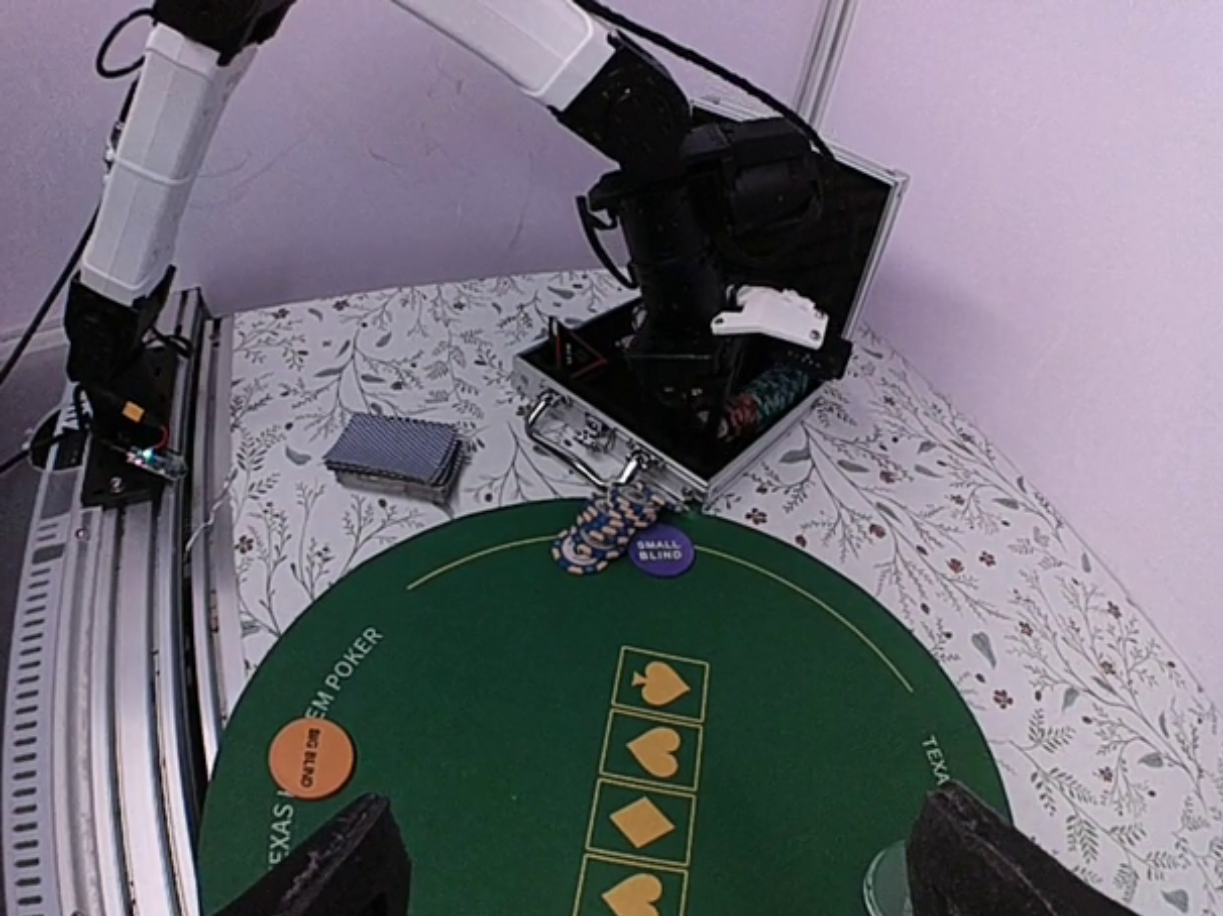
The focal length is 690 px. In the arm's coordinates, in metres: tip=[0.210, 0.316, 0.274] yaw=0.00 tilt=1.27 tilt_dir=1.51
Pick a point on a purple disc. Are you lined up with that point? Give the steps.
Purple disc: pixel (660, 549)
Where the gripper would land if lowered straight down: below the picture
Gap right in the picture ≈ 0.053 m
Gap up in the picture ≈ 0.285 m
Picture right, in the arm's axes = (cos(yaw), sin(yaw)) = (cos(0.00), sin(0.00)) = (1.000, 0.000)
Picture up, in the arm's axes = (-sin(yaw), cos(yaw)) = (0.000, 1.000)
Move = gap right · picture right + gap up · picture up = 0.053 · (1.000, 0.000) + 0.285 · (0.000, 1.000) = (0.053, 0.285) m
Goal = tip + move = (0.210, 0.316) + (0.053, 0.285) = (0.263, 0.601) m
Distance to move = √(0.053² + 0.285²) = 0.290 m
Lined up (within 0.02 m)? 0.290 ≥ 0.02, so no
